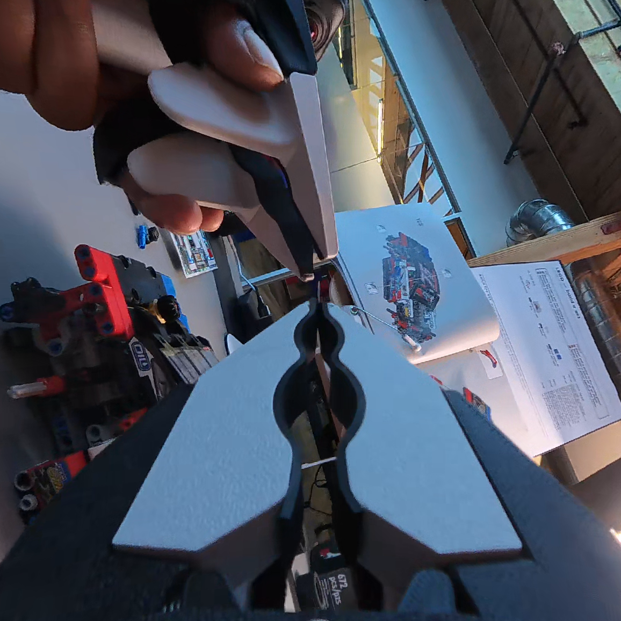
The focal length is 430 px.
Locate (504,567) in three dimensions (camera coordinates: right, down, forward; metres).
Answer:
(0.028, 0.037, 0.058)

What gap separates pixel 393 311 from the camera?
555mm

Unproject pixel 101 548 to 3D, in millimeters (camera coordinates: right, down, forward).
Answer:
(-31, 35, 62)

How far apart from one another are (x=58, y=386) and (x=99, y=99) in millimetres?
112

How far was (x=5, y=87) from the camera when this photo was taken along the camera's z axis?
0.497 ft

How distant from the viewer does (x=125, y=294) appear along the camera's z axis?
0.20 meters

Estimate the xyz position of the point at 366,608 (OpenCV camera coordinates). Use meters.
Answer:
(0.069, 0.367, 0.496)

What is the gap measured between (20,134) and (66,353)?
14.2 centimetres

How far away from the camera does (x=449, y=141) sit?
4688 millimetres

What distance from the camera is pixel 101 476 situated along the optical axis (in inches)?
2.90

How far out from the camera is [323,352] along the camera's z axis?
0.414 feet

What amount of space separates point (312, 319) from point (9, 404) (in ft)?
0.44

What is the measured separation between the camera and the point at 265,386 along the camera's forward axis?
0.10 m

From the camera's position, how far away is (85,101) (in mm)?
160

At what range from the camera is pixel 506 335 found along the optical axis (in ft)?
2.05
